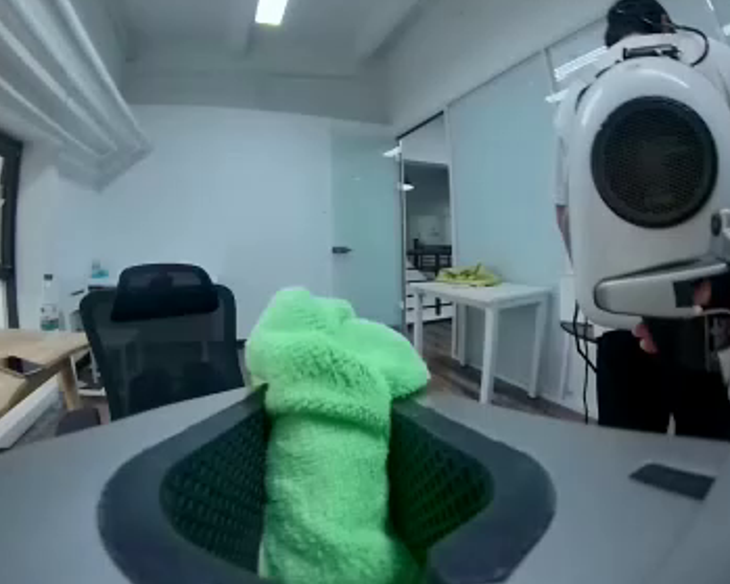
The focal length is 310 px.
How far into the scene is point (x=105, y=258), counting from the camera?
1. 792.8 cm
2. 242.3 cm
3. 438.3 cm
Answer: 2
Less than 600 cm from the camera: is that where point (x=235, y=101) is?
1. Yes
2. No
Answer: 1
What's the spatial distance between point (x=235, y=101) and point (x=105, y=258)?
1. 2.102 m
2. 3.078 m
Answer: 1
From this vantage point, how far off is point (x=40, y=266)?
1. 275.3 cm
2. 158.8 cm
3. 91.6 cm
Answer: 2
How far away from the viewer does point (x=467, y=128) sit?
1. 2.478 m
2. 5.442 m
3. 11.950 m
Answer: 1
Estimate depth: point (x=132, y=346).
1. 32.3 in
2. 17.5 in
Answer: 1
